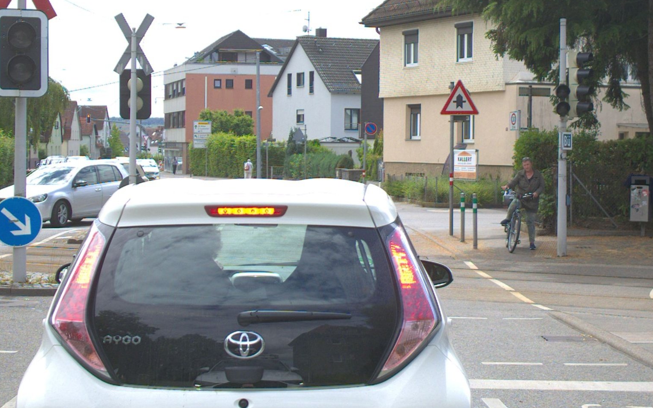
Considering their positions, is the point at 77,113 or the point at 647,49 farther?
the point at 77,113

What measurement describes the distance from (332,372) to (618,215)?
24229 millimetres

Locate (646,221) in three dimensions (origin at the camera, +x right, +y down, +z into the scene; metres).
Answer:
(6.02, 0.33, 27.66)

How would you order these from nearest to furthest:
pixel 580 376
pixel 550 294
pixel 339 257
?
1. pixel 339 257
2. pixel 580 376
3. pixel 550 294

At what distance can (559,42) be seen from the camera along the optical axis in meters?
30.7

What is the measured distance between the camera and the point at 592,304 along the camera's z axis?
18414mm

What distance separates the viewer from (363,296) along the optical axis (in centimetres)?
504

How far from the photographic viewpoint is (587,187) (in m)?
28.7

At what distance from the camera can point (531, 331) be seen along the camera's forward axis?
14881mm

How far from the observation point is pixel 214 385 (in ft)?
16.2

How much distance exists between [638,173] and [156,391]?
24132 millimetres

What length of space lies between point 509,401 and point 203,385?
523cm

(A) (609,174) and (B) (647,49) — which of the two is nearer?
(B) (647,49)

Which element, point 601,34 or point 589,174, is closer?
point 601,34

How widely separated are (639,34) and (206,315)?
76.7ft

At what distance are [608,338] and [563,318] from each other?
2445 millimetres

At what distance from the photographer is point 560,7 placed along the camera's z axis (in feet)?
93.4

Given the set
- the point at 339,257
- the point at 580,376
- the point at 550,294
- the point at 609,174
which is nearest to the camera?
the point at 339,257

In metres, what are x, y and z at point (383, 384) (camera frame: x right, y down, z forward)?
(0.19, 0.61, 5.01)

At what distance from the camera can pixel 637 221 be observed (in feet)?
92.7

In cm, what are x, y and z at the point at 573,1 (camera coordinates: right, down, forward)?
(443, -361, 2637)

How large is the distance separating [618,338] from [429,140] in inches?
1668

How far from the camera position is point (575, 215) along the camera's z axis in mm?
24932
